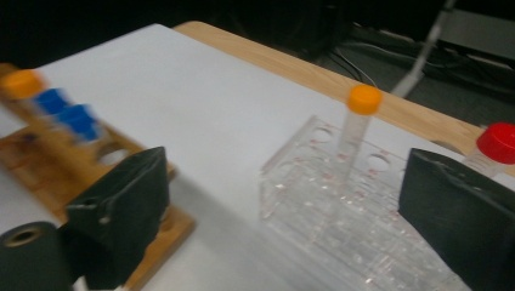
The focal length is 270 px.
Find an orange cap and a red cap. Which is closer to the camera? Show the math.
Orange cap: at (366, 98), depth ~ 16.8 cm
Red cap: at (496, 141), depth ~ 13.5 cm
Compare the depths: 13.5 < 16.8
Closer to the camera: red cap
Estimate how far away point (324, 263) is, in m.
0.21
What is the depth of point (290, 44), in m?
1.53
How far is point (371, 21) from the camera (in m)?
1.92
